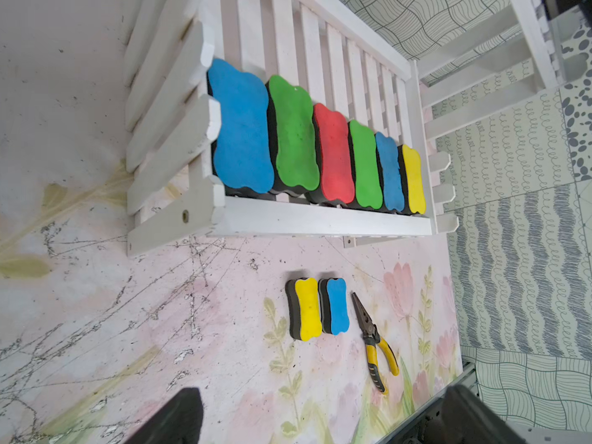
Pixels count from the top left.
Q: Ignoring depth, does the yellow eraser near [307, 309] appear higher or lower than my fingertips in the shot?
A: higher
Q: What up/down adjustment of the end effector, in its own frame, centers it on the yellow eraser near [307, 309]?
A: down: 137 millimetres
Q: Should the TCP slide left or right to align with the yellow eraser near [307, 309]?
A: left
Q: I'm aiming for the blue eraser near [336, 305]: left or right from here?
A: right
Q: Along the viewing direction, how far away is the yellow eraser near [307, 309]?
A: around 349 millimetres
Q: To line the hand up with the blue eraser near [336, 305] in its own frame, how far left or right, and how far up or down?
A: right: 19 millimetres / down: 158 millimetres
